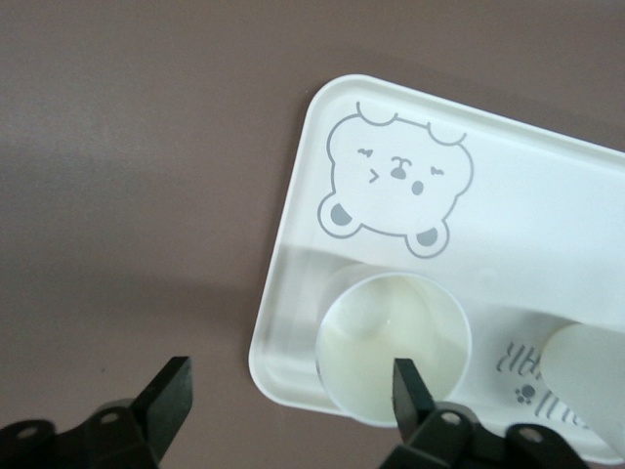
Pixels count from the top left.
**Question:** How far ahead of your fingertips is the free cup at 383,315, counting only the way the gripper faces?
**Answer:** Still 94 millimeters.

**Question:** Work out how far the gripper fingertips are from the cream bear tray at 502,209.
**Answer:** About 192 millimeters straight-line.

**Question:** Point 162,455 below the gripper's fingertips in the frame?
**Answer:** Yes.

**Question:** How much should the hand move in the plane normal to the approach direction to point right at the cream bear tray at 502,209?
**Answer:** Move the gripper 141 millimeters right and 74 millimeters up.

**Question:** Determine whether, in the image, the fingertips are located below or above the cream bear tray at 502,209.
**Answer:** In the image, the fingertips are below the cream bear tray at 502,209.

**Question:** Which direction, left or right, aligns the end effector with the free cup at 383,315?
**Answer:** Right, I think.

